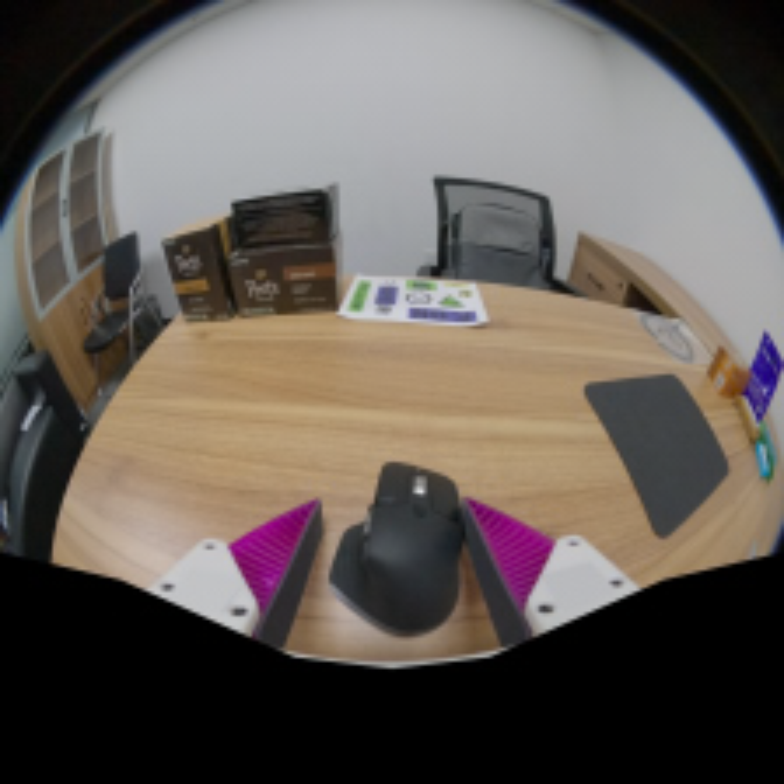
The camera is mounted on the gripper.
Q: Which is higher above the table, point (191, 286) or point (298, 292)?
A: point (191, 286)
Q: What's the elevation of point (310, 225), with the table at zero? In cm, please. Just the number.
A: 12.4
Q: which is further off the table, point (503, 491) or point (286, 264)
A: point (286, 264)
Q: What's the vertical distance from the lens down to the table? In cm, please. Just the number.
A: 20.8
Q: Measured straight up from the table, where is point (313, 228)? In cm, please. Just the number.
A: 12.0
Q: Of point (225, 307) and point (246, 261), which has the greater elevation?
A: point (246, 261)
